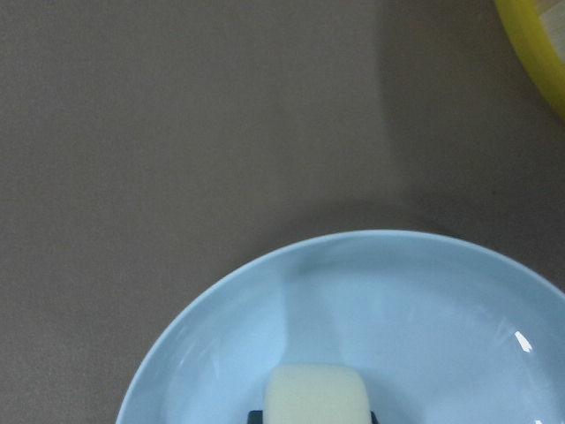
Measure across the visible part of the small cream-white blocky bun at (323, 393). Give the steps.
Real size ≈ 3.3 cm
Edges: (265, 393), (365, 393)
Size in pixels = 365 - 265 = 100 px
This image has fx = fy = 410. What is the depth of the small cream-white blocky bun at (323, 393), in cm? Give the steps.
Depth = focal length * real size / size in pixels = 410 * 3.3 / 100 = 13.5 cm
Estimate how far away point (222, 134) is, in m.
0.15
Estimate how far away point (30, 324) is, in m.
0.16
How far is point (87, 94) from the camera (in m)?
0.15
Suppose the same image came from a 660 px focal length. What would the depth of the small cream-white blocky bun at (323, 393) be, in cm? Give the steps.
Depth = focal length * real size / size in pixels = 660 * 3.3 / 100 = 21.8 cm
